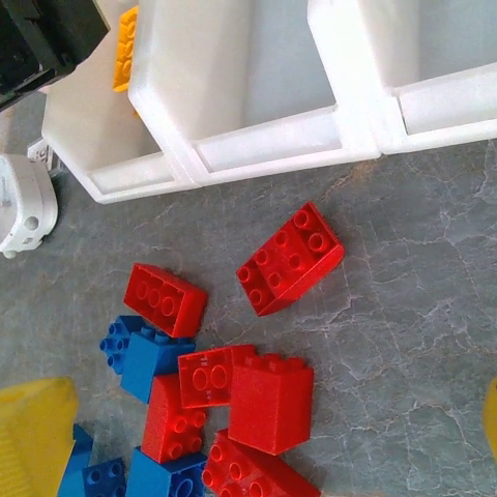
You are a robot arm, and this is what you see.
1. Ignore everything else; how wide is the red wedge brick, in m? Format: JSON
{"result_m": 0.035}
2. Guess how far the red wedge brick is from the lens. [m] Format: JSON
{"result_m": 0.215}
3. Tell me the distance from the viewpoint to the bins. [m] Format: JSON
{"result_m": 0.216}
